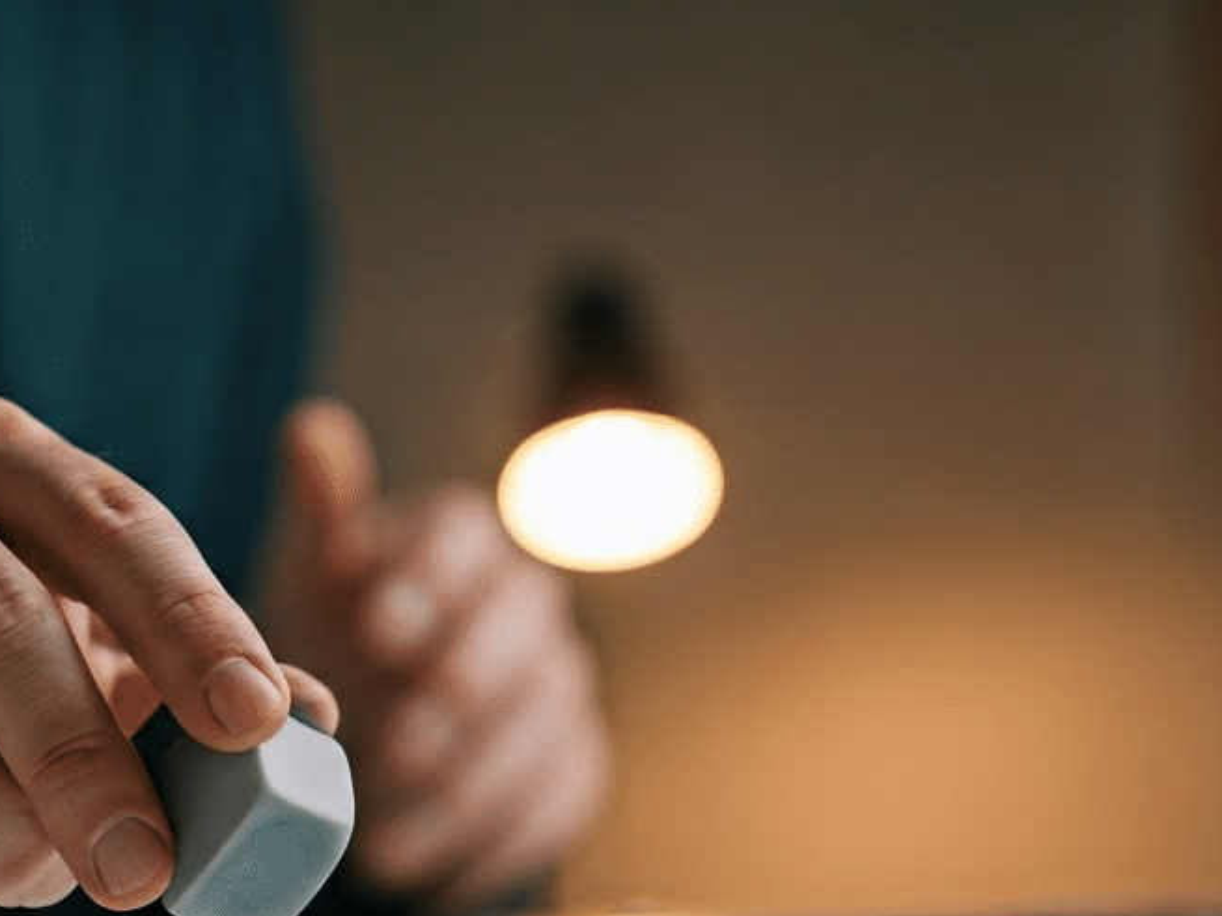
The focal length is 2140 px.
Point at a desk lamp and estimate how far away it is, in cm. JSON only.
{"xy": [609, 443], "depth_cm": 83.7}
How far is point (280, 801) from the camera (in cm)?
21.3
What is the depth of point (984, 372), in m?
0.99
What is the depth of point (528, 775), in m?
0.56
